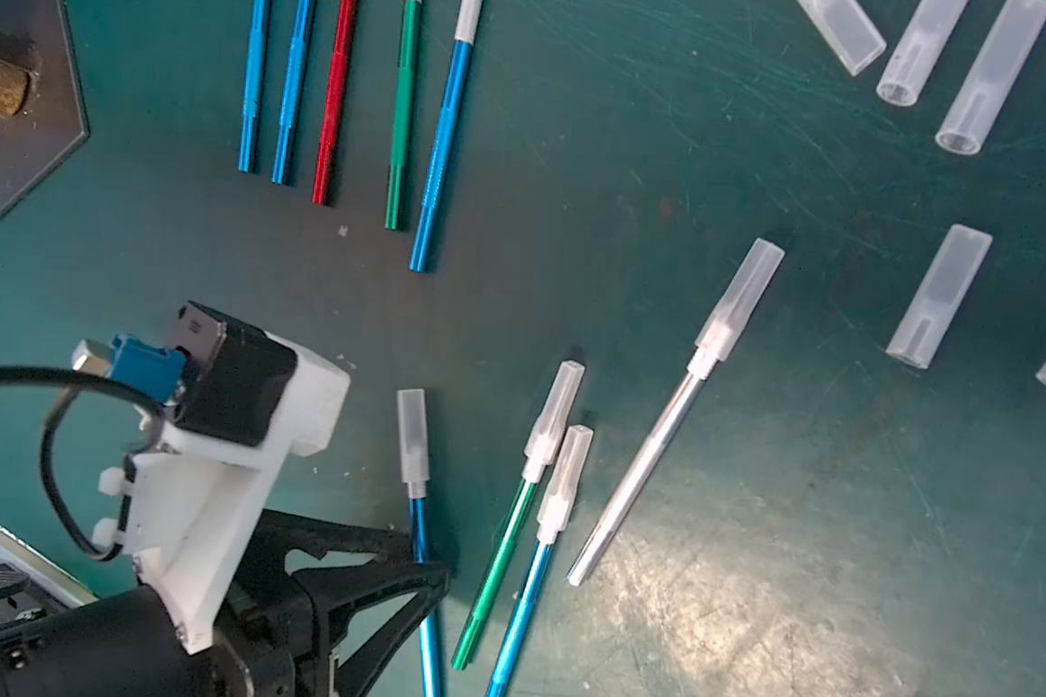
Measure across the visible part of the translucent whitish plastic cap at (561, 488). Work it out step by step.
Physical span ≈ 4.8 cm
Edge pixels: (544, 542), (583, 425)
Span in pixels = √((583 - 544)² + (542 - 425)²) = 123 px
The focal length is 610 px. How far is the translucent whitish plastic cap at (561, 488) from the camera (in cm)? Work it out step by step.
Depth = focal length × physical span / span in pixels = 610 × 4.8 / 123 = 23.8 cm
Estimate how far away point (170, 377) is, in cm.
17.1
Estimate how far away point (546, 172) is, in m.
0.249
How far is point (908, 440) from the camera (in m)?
0.196
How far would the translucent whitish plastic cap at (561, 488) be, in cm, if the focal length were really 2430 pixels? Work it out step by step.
Depth = focal length × physical span / span in pixels = 2430 × 4.8 / 123 = 94.8 cm
